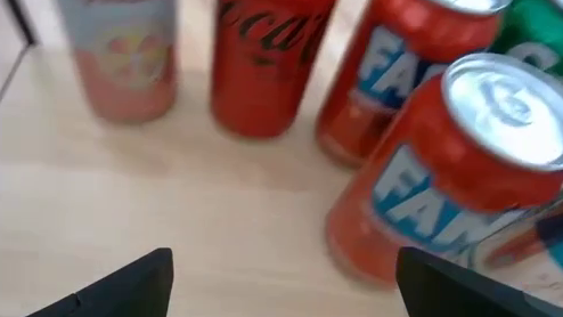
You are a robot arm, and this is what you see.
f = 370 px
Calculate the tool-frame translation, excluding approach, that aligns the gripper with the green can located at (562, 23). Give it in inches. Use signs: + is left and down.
(-5.4, -2.9)
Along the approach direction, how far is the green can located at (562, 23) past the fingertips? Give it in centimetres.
10.0
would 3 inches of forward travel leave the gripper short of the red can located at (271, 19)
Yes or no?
Yes
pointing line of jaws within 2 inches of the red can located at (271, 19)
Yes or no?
No
